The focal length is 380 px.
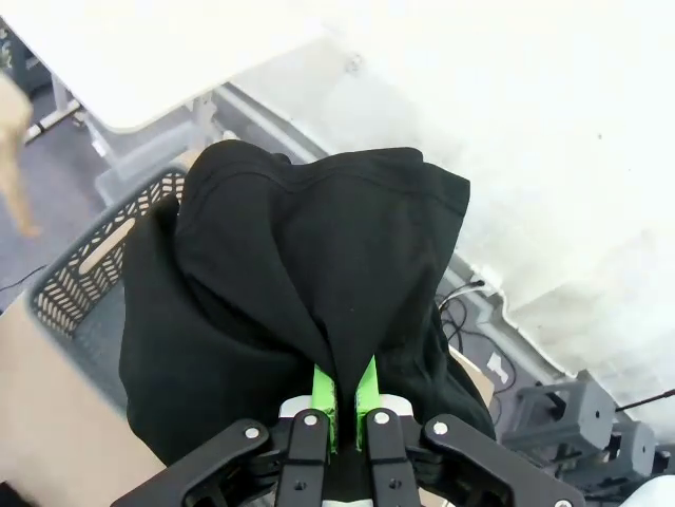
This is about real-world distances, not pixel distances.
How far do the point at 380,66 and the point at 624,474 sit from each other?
2149mm

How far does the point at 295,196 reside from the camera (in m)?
0.135

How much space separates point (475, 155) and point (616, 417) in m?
1.531

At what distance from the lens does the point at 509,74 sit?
3.561 ft

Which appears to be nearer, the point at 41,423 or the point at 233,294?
the point at 233,294

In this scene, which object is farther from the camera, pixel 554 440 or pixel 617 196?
pixel 554 440

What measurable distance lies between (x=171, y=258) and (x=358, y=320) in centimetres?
7.7

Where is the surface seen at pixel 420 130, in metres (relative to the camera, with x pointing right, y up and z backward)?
(0.331, 0.492, -1.434)

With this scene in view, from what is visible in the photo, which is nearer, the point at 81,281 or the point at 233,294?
the point at 233,294

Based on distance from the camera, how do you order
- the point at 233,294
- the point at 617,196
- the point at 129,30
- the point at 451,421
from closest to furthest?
1. the point at 451,421
2. the point at 233,294
3. the point at 129,30
4. the point at 617,196

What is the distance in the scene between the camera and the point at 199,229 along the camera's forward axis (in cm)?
13.4

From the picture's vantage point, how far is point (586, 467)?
137.1cm

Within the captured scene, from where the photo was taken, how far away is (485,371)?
1.624m

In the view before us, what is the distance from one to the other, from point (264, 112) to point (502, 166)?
1.192m

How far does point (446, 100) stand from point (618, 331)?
1.266 meters

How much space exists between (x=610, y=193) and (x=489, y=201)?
0.493 meters

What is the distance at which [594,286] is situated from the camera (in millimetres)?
1342

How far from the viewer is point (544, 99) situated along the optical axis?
106.6 centimetres

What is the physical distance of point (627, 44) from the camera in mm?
778

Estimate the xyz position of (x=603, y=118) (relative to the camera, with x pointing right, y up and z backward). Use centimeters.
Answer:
(87.0, 44.2, -97.0)

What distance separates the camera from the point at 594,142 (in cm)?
103.6

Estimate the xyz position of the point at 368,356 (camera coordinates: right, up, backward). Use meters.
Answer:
(0.010, -0.033, -0.119)

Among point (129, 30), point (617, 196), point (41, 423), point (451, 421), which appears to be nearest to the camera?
point (451, 421)
